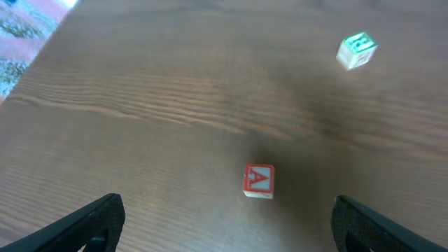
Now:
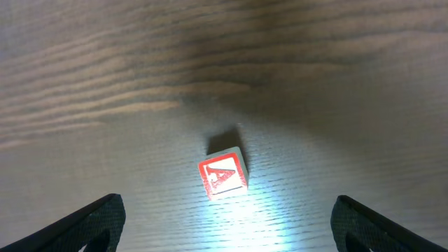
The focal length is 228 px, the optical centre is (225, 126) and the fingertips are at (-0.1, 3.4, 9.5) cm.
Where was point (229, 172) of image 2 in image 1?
[263, 177]
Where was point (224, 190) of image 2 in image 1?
[255, 188]
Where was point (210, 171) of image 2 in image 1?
[252, 171]
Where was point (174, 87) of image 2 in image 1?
[247, 122]
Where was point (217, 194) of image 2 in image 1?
[249, 190]
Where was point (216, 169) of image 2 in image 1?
[256, 172]
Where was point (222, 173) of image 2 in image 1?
[259, 176]
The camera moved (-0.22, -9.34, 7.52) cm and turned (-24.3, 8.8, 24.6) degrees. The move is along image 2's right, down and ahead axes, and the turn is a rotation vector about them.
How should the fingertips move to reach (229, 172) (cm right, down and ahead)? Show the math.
Same point in image 1: (263, 177)
Lens distortion: small
Without the rotation = (263, 177) rotated by (24.3, -8.8, -24.6) degrees = (225, 69)
Parallax in y = 69 − 172 = -103 px
Pixels from centre = 69 − 126 = -57 px
Depth = (focal length × move down − pixels from centre × move ahead) / parallax = (228 × (-9.34) − (-57) × 7.52) / (-103) = (-2129.52 − (-428.64)) / (-103) = -1700.88 / (-103) = 16.5 cm
Right of the camera = (x − centre x) × depth / focal length = (229 − 225) × 16.5 / 228 = 0.3 cm
Down from the camera = (y − centre y) × depth / focal length = (172 − 126) × 16.5 / 228 = 3.3 cm
From the fingertips = (right, down, depth) − fingertips = (0.3, 3.3, 16.5) − (-0.1, 3.4, 9.5) = (0.4, -0.1, 7.0) cm
Would closing now pinch that exact spot? no
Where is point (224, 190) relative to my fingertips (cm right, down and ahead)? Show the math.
Same point in image 1: (255, 188)
Lens distortion: small
Without the rotation = (255, 188) rotated by (24.3, -8.8, -24.6) degrees = (222, 82)
Parallax in y = 82 − 190 = -108 px
Pixels from centre = 82 − 126 = -44 px
Depth = (focal length × move down − pixels from centre × move ahead) / parallax = (228 × (-9.34) − (-44) × 7.52) / (-108) = (-2129.52 − (-330.88)) / (-108) = -1798.64 / (-108) = 16.7 cm
Right of the camera = (x − centre x) × depth / focal length = (224 − 225) × 16.7 / 228 = -0.1 cm
Down from the camera = (y − centre y) × depth / focal length = (190 − 126) × 16.7 / 228 = 4.7 cm
From the fingertips = (right, down, depth) − fingertips = (-0.1, 4.7, 16.7) − (-0.1, 3.4, 9.5) = (0.0, 1.3, 7.2) cm
Would closing now pinch that exact spot? no
